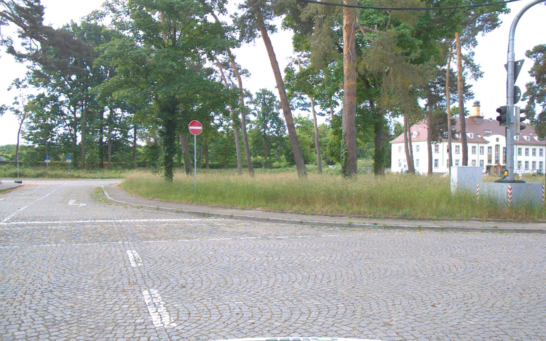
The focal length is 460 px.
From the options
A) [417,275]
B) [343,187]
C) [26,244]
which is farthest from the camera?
[343,187]

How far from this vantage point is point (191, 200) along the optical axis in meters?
18.8

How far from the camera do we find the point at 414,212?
14.5 meters

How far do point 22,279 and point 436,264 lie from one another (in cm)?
617

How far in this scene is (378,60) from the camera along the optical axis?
15920mm

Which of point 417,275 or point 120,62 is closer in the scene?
point 417,275

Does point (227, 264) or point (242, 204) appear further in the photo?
point (242, 204)

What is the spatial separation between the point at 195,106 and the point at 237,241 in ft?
60.8

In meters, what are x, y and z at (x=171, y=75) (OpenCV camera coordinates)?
(-5.37, -4.44, 23.21)

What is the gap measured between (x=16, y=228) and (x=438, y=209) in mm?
12012

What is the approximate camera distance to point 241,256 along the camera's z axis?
8.18m

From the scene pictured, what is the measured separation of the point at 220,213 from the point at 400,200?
6034 mm

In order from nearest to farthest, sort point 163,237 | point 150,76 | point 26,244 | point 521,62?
point 26,244 → point 163,237 → point 521,62 → point 150,76

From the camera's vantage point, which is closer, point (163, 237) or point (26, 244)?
point (26, 244)

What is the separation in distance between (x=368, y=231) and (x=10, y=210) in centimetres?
1242

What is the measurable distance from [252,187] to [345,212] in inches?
168

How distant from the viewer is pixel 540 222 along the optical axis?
1340 centimetres

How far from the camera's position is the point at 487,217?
13987 millimetres

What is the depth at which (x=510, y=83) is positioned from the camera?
15021 mm

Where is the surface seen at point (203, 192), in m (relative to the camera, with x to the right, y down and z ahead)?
(-3.06, 0.97, 19.08)

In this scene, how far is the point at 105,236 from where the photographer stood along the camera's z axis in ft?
33.5

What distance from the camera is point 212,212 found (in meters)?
15.9

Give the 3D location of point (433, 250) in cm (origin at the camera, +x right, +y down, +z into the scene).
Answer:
(305, 153, 895)
